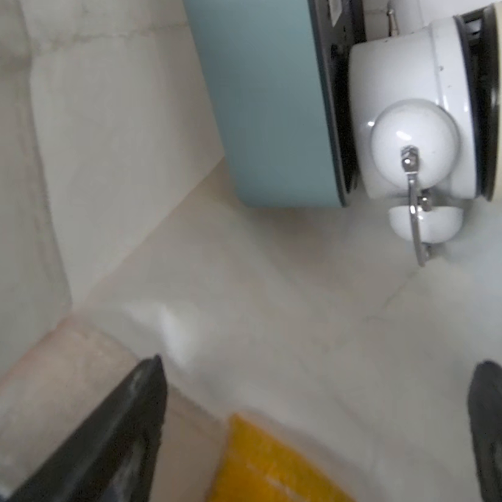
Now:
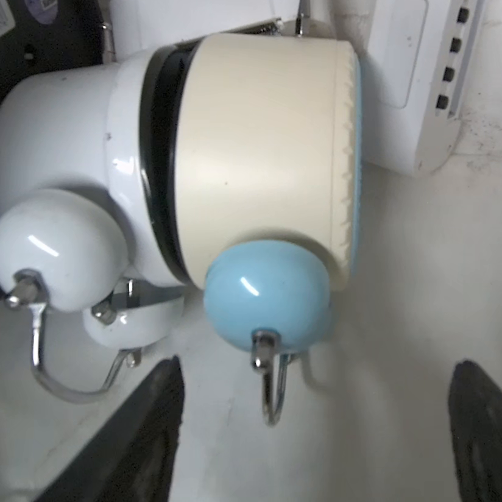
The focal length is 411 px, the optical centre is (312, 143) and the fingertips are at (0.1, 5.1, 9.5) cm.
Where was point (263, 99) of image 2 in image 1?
out of view
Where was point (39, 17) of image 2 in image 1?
[345, 8]
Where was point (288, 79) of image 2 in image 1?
out of view
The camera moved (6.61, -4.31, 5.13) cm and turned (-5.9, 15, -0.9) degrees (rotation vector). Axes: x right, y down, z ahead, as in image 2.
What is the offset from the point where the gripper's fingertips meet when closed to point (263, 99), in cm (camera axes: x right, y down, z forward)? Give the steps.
In image 1: out of view, so can't triangulate
Estimated depth ≈ 11.6 cm
Right of the camera = (x - centre x) * depth / focal length = (263 - 312) * 11.6 / 411 = -1.4 cm
Down from the camera = (y - centre y) * depth / focal length = (99 - 143) * 11.6 / 411 = -1.2 cm
From the fingertips = (right, down, depth) - fingertips = (-1.4, -1.2, 11.6) - (0.1, 5.1, 9.5) = (-1.5, -6.3, 2.1) cm
Between the fingers? no
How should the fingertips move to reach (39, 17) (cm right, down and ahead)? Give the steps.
In image 1: (345, 8)
Lens distortion: small
Without the rotation = (345, 8) rotated by (5.9, -15, 0.9) degrees = (238, -43)
Shift in x = 238 - 39 = 199 px
Pixels from centre = 238 - 312 = -74 px
Depth = (focal length * move right - pixels from centre * move ahead) / shift = (411 * 6.61 - (-74) * 5.13) / 199 = (2716.71 - (-379.62)) / 199 = 3096.33 / 199 = 15.6 cm
Right of the camera ≈ -10.4 cm
Down from the camera ≈ -4.5 cm
From the fingertips = (right, down, depth) - fingertips = (-10.4, -4.5, 15.6) - (0.1, 5.1, 9.5) = (-10.5, -9.6, 6.1) cm
Between the fingers? no
